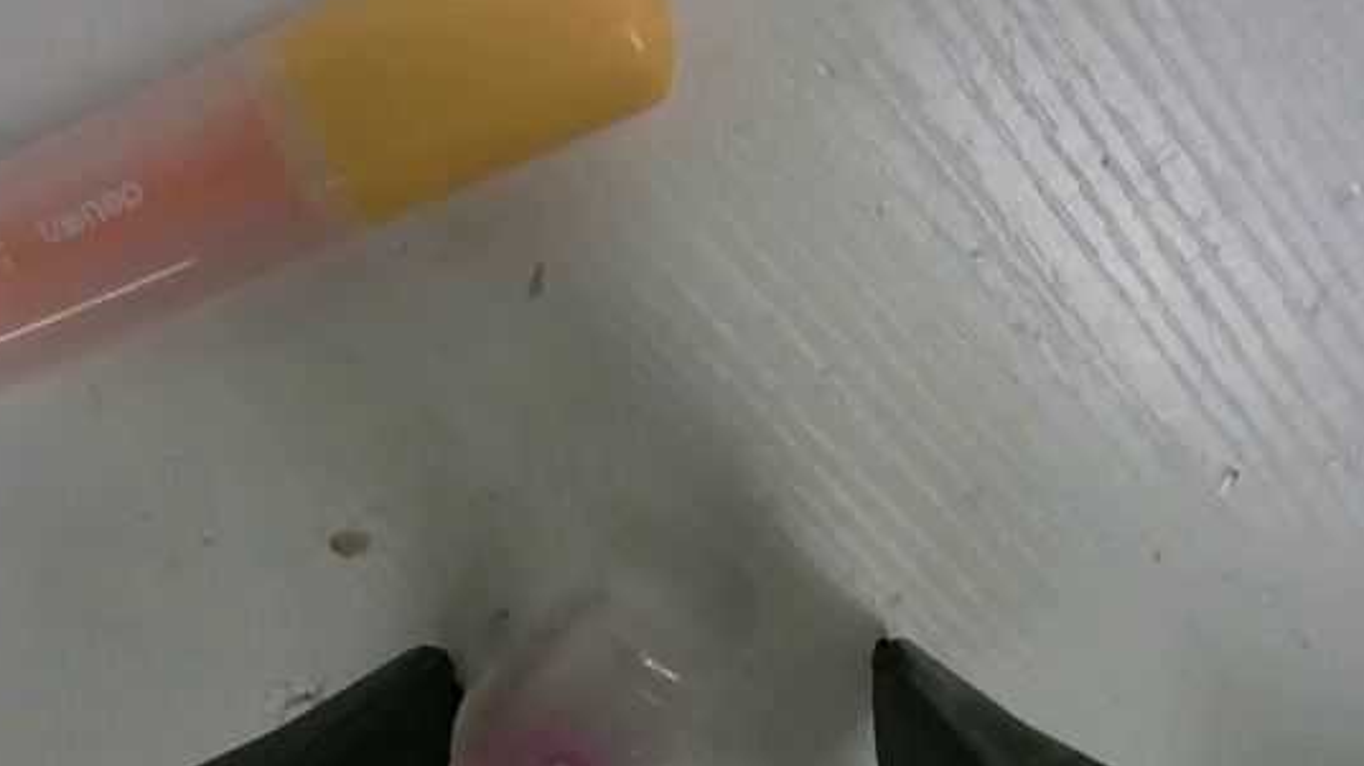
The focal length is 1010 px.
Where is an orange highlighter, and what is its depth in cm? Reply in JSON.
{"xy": [507, 44], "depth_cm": 10.7}
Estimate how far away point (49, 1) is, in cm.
11.9
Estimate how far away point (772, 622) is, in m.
0.147
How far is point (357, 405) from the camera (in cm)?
13.6
